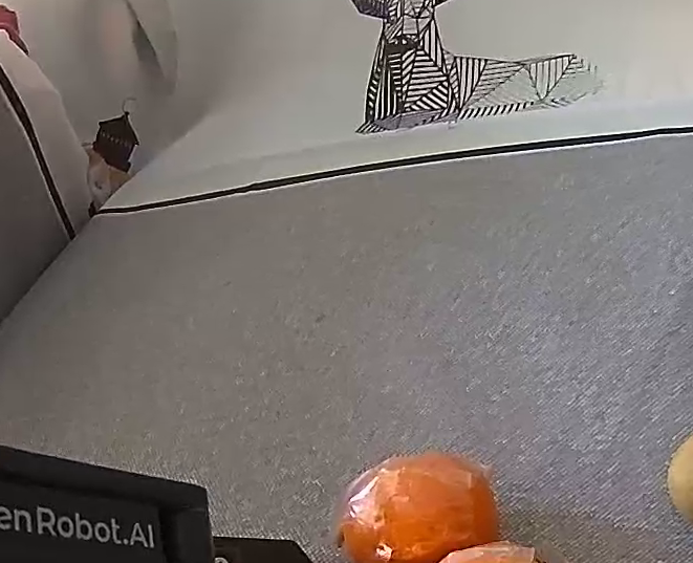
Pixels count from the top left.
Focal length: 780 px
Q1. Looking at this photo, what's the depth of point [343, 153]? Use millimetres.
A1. Roughly 397 millimetres.

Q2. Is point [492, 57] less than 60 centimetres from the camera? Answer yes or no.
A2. Yes.

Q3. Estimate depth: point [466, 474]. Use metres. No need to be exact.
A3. Roughly 0.19 metres.

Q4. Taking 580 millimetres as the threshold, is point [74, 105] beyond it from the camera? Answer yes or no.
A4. No.

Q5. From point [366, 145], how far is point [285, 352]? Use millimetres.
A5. Roughly 142 millimetres.

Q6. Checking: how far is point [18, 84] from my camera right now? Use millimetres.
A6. Roughly 375 millimetres.

